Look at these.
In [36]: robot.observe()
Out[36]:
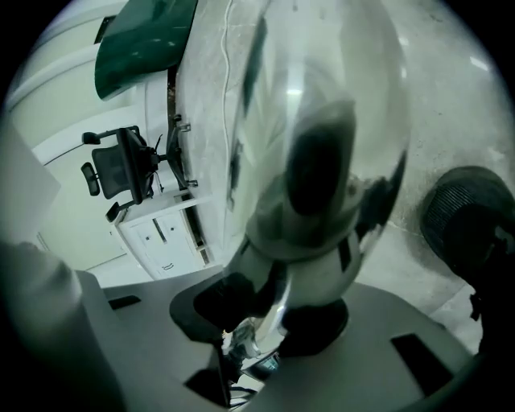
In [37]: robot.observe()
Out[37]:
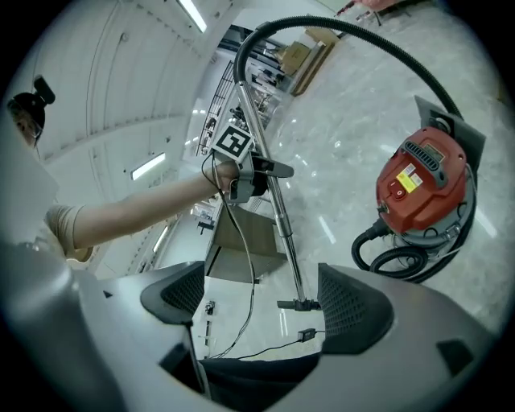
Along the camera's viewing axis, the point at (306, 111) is 183.0 cm out.
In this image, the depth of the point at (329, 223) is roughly 85.7 cm.
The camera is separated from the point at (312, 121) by 153.1 cm.
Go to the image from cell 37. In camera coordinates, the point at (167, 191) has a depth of 22.2 cm.
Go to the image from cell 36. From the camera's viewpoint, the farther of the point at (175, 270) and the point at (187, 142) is the point at (175, 270).
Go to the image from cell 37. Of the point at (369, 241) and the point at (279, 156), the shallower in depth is the point at (369, 241).
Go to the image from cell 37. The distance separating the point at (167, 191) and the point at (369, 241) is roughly 90.4 cm.
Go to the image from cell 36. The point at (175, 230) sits 101.8 cm from the camera.
